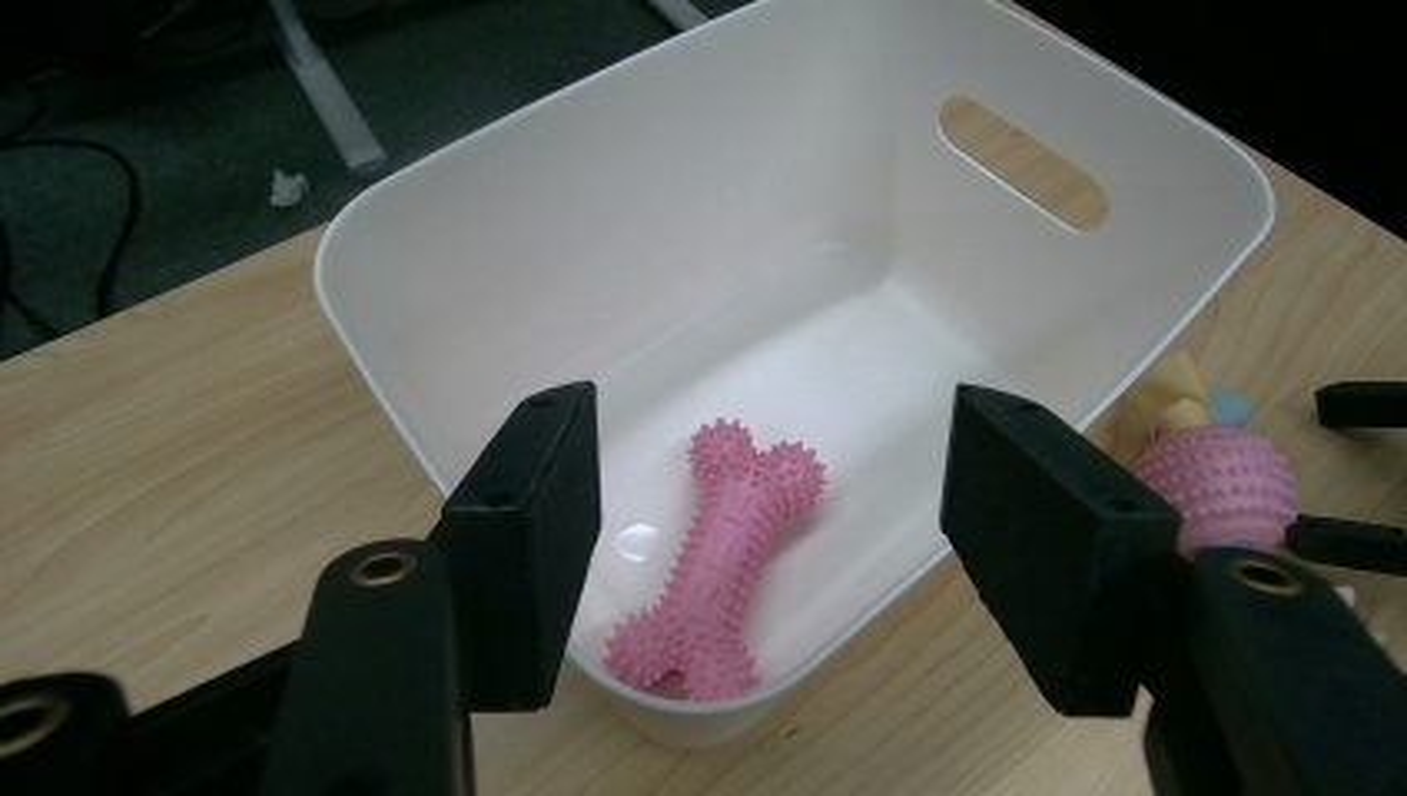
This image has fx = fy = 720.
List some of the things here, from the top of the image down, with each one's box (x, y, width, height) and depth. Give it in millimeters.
white plastic bin: [315, 0, 959, 746], 356 mm
pink spiky toy: [604, 421, 219, 282], 260 mm
pink bone toy: [1132, 425, 165, 129], 276 mm

